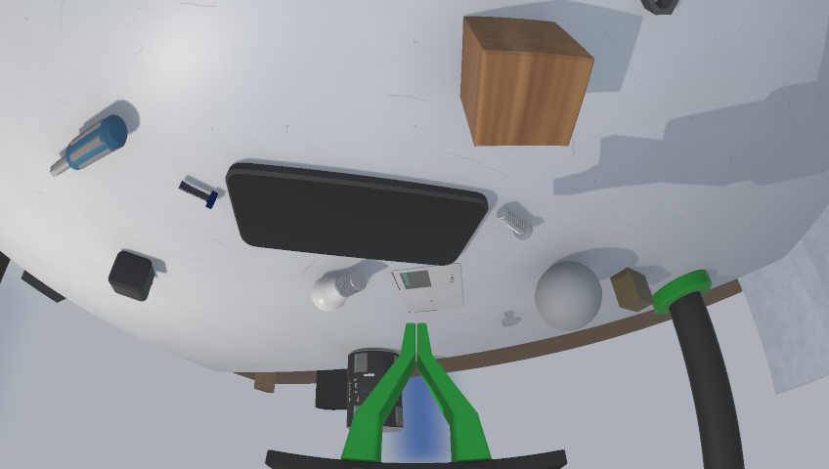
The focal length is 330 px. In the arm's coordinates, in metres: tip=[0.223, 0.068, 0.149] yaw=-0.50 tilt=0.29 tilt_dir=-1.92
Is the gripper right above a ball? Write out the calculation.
Ball: pixel (568, 295)
Spot straight below the gripper: (410, 206)
Offset right in the picture ≈ 0.113 m
Offset up in the picture ≈ -0.068 m
Picture right, in the arm's axes = (cos(yaw), sin(yaw)) = (cos(-0.50), sin(-0.50)) = (0.878, -0.479)
Picture up, in the arm's axes = (-sin(yaw), cos(yaw)) = (0.479, 0.878)
Move = offset right × picture right + offset up × picture up = 0.113 × (0.878, -0.479) + (-0.068) × (0.479, 0.878) = (0.067, -0.114) m
Target = tip + move = (0.223, 0.068) + (0.067, -0.114) = (0.290, -0.046) m
Distance to move = √(0.067² + (-0.114)²) = 0.132 m
Lined up (within 0.02 m)? 0.132 ≥ 0.02, so no
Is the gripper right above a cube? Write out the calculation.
Cube: pixel (521, 81)
Spot straight below the gripper: (410, 206)
Offset right in the picture ≈ 0.035 m
Offset up in the picture ≈ 0.092 m
Picture right, in the arm's axes = (cos(yaw), sin(yaw)) = (cos(-0.50), sin(-0.50)) = (0.878, -0.479)
Picture up, in the arm's axes = (-sin(yaw), cos(yaw)) = (0.479, 0.878)
Move = offset right × picture right + offset up × picture up = 0.035 × (0.878, -0.479) + 0.092 × (0.479, 0.878) = (0.075, 0.064) m
Target = tip + move = (0.223, 0.068) + (0.075, 0.064) = (0.298, 0.132) m
Distance to move = √(0.075² + 0.064²) = 0.099 m
Lined up (within 0.02 m)? 0.099 ≥ 0.02, so no
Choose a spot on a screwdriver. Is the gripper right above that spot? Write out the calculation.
Screwdriver: pixel (93, 145)
Spot straight below the gripper: (410, 206)
Offset right in the picture ≈ -0.163 m
Offset up in the picture ≈ 0.079 m
Picture right, in the arm's axes = (cos(yaw), sin(yaw)) = (cos(-0.50), sin(-0.50)) = (0.878, -0.479)
Picture up, in the arm's axes = (-sin(yaw), cos(yaw)) = (0.479, 0.878)
Move = offset right × picture right + offset up × picture up = -0.163 × (0.878, -0.479) + 0.079 × (0.479, 0.878) = (-0.105, 0.147) m
Target = tip + move = (0.223, 0.068) + (-0.105, 0.147) = (0.118, 0.215) m
Distance to move = √((-0.105)² + 0.147²) = 0.181 m
Lined up (within 0.02 m)? 0.181 ≥ 0.02, so no
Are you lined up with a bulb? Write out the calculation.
Bulb: pixel (337, 289)
Spot straight below the gripper: (410, 206)
Offset right in the picture ≈ -0.055 m
Offset up in the picture ≈ -0.076 m
Picture right, in the arm's axes = (cos(yaw), sin(yaw)) = (cos(-0.50), sin(-0.50)) = (0.878, -0.479)
Picture up, in the arm's axes = (-sin(yaw), cos(yaw)) = (0.479, 0.878)
Move = offset right × picture right + offset up × picture up = -0.055 × (0.878, -0.479) + (-0.076) × (0.479, 0.878) = (-0.085, -0.040) m
Target = tip + move = (0.223, 0.068) + (-0.085, -0.040) = (0.138, 0.028) m
Distance to move = √((-0.085)² + (-0.040)²) = 0.094 m
Lined up (within 0.02 m)? 0.094 ≥ 0.02, so no
